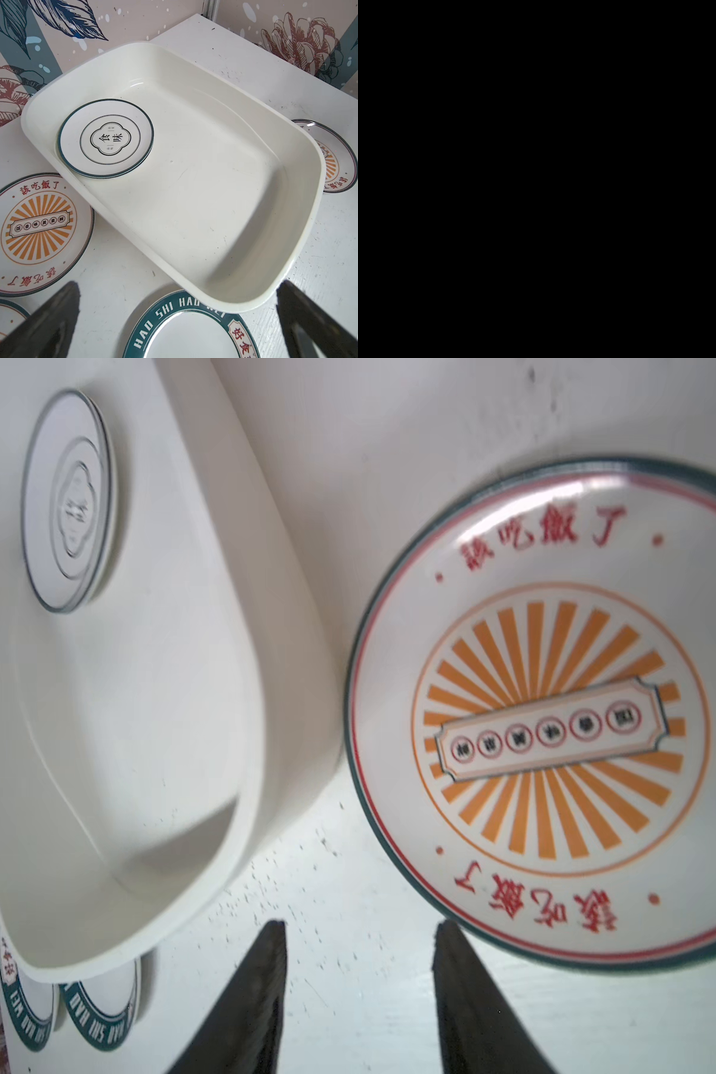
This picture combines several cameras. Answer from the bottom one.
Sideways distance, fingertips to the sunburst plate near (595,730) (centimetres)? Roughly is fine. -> right by 9
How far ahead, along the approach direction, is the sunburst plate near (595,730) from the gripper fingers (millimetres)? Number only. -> 75
